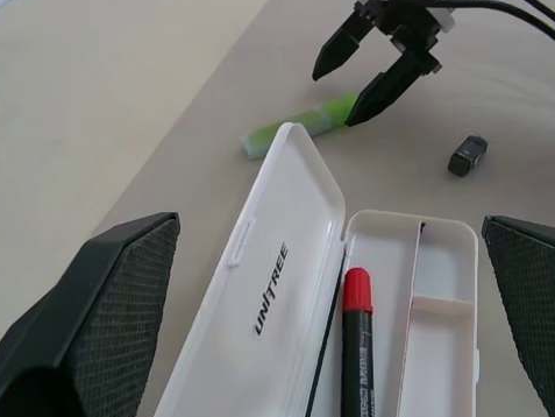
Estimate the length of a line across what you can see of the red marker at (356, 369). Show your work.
Actual span ≈ 1.6 cm
Edges: (342, 369), (372, 369)
Span in the image = 372 − 342 = 30 px
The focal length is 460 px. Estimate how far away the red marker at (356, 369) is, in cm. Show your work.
Depth = focal length × actual span ÷ span in the image = 460 × 1.6 ÷ 30 = 24.5 cm
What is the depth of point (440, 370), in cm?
25.2
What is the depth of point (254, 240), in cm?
22.0
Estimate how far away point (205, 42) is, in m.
0.512
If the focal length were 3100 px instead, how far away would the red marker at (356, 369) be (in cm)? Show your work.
Depth = focal length × actual span ÷ span in the image = 3100 × 1.6 ÷ 30 = 165.3 cm
